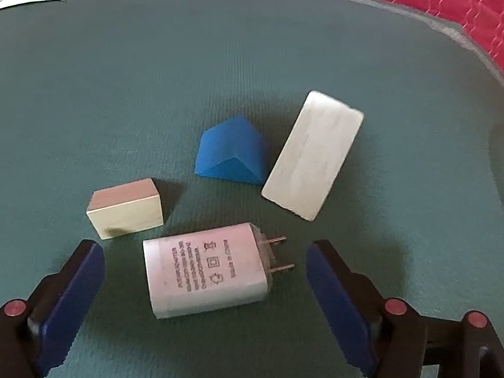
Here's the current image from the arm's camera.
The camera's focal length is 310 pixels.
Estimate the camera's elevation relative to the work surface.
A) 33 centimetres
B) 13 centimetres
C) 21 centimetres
B) 13 centimetres
